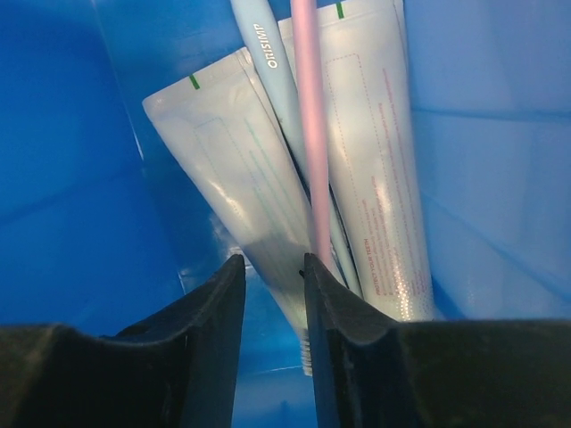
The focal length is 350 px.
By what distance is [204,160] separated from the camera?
138mm

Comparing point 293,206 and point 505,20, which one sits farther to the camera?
point 293,206

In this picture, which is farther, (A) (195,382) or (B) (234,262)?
(B) (234,262)

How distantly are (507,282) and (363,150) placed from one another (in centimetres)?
7.1

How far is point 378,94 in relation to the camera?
14.1 centimetres

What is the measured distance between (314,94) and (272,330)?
0.419ft

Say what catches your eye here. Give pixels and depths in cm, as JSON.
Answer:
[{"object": "light-blue toothbrush", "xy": [268, 62], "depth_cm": 13.0}, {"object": "blue bin", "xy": [62, 178], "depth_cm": 11.3}, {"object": "pink toothbrush", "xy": [308, 117], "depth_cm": 12.8}]

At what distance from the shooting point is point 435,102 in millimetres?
127

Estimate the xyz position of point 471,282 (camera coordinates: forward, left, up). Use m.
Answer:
(0.124, -0.065, -0.023)

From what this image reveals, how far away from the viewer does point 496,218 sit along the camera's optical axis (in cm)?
10.3

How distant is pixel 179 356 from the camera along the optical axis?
0.209ft

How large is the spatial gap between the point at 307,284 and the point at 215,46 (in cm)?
10.7

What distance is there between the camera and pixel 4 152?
0.306 feet

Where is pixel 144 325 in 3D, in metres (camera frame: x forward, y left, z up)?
(0.078, 0.032, -0.025)

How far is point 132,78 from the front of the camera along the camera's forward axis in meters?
0.15

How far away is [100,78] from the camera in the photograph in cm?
14.1

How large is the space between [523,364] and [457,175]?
10.1cm

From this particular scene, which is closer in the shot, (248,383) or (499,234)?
(499,234)
